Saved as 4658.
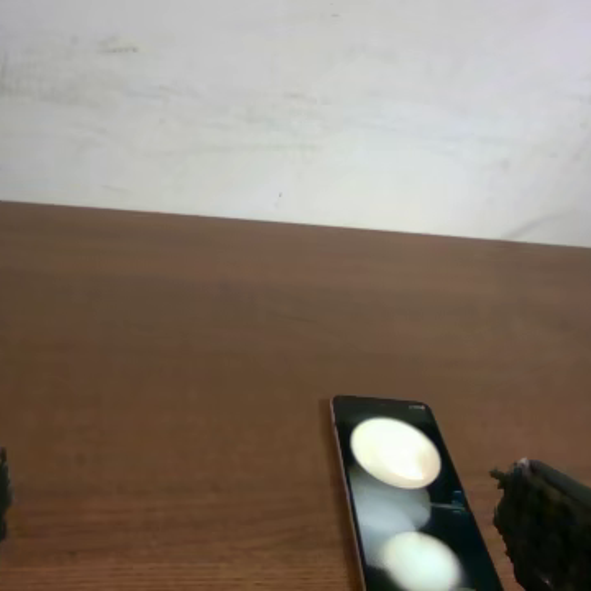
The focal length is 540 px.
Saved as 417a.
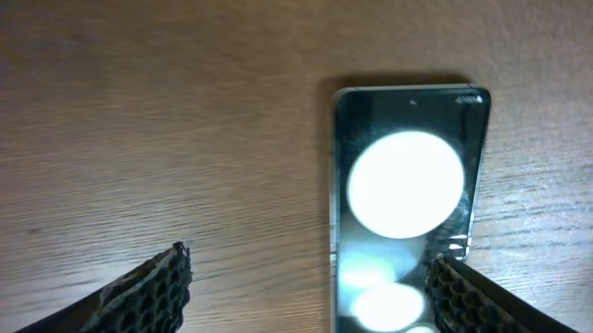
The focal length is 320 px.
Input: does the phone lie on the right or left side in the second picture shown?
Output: Right
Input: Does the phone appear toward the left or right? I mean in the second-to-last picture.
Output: Right
